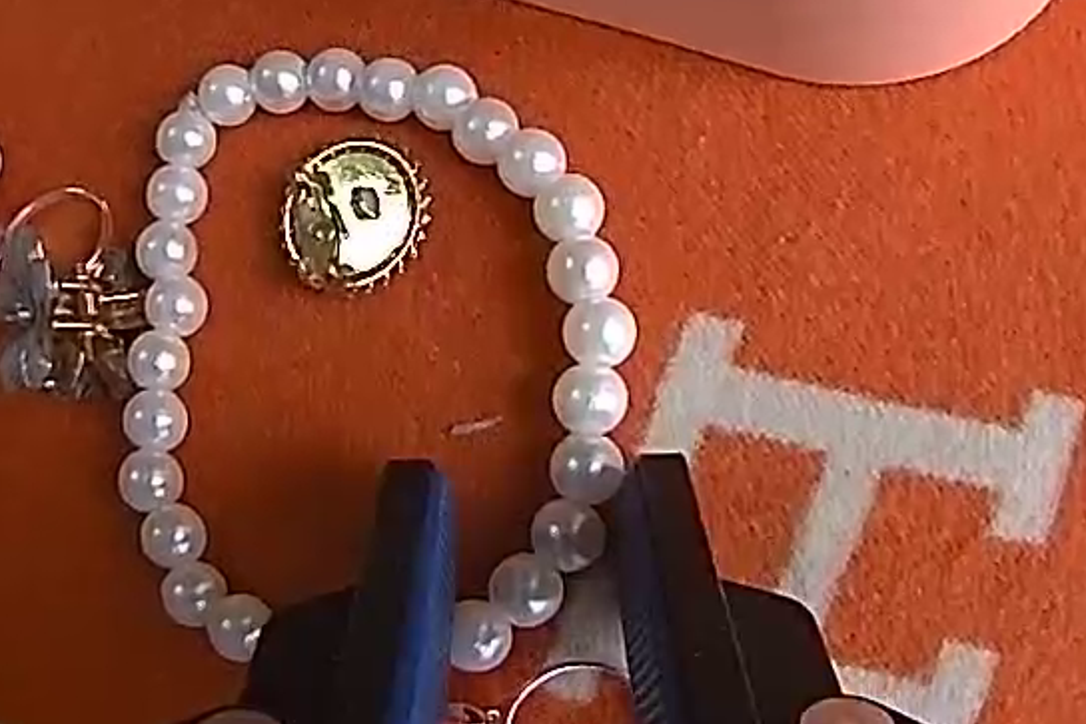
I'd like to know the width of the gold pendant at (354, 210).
0.7 inches.
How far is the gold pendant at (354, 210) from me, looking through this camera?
5.7 inches.
